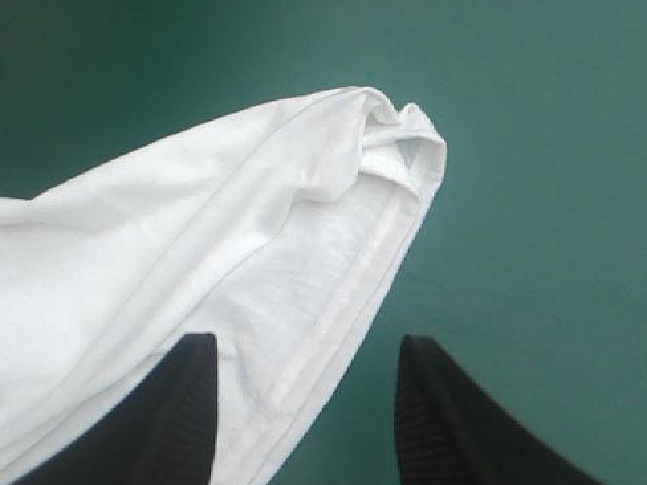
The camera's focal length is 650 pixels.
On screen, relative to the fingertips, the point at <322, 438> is lower.
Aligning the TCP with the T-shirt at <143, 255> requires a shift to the left.
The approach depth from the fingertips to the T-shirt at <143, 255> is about 0.217 m.
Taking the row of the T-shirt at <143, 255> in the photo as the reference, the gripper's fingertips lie below it.
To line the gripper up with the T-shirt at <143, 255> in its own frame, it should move 0.085 m to the left and 0.074 m down.
